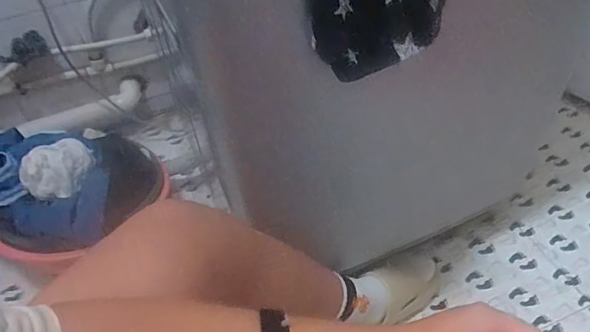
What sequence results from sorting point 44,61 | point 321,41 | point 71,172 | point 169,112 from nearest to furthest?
point 321,41 < point 71,172 < point 44,61 < point 169,112

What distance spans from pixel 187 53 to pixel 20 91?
1.330 ft

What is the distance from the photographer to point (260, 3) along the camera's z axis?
99.3 cm

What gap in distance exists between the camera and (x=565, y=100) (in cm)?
114.6

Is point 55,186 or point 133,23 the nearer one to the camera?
point 55,186

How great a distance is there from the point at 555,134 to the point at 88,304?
108.9 centimetres

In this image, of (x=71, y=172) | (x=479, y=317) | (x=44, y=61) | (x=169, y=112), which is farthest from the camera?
(x=169, y=112)

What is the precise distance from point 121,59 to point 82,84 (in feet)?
0.370

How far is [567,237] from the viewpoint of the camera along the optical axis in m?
0.919

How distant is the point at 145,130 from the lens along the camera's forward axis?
1233mm

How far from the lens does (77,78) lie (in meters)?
1.127

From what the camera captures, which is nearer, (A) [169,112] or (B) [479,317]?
(B) [479,317]

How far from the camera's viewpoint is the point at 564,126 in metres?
1.113

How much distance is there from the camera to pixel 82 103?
3.802ft

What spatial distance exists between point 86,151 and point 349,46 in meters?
0.623

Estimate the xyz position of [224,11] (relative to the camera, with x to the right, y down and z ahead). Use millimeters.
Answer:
(-153, -336, 1015)

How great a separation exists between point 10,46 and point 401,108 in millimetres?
922

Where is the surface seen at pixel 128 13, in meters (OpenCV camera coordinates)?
(-0.379, -0.346, 1.057)

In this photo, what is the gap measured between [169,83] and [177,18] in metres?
0.199

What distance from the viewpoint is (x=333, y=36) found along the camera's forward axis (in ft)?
1.374

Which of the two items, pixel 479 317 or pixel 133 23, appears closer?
pixel 479 317

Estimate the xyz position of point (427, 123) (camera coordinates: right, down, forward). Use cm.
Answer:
(32.7, -10.4, 114.8)

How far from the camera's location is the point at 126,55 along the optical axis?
1.133 metres
